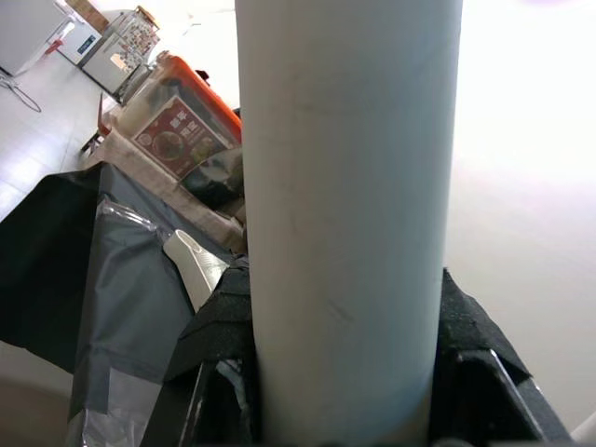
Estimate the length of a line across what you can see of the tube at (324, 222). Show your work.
True size ≈ 3.1 cm
Edge pixels: (248, 222), (444, 222)
Size in the image = 444 - 248 = 196 px
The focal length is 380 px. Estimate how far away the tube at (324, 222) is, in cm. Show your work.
Depth = focal length · true size / size in the image = 380 · 3.1 / 196 = 6.0 cm
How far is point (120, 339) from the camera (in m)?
0.343
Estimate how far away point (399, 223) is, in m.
0.055
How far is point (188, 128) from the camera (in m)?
1.106
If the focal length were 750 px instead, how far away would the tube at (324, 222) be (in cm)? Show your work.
Depth = focal length · true size / size in the image = 750 · 3.1 / 196 = 11.9 cm
